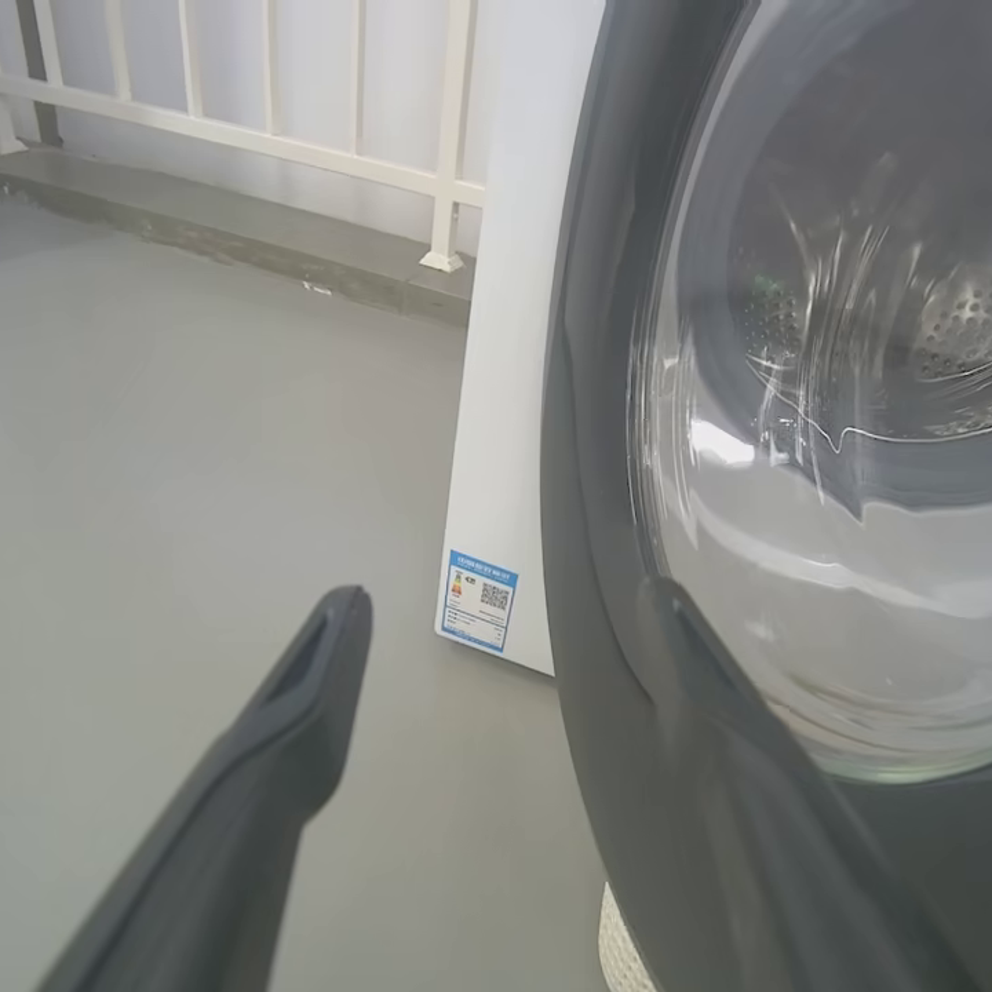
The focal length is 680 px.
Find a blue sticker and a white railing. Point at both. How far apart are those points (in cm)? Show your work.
Blue sticker: pixel (481, 598), depth ≈ 61.1 cm
White railing: pixel (265, 109), depth ≈ 124.7 cm
Difference across the image ≈ 90.8 cm
Depth difference = 124.7 - 61.1 = 63.6 cm
Straight-line distance = sqrt(difference across the image^2 + depth difference^2) = sqrt(90.8^2 + 63.6^2) = 110.9 cm
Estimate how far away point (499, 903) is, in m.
0.489
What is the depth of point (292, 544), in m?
0.749
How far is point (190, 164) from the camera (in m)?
1.459
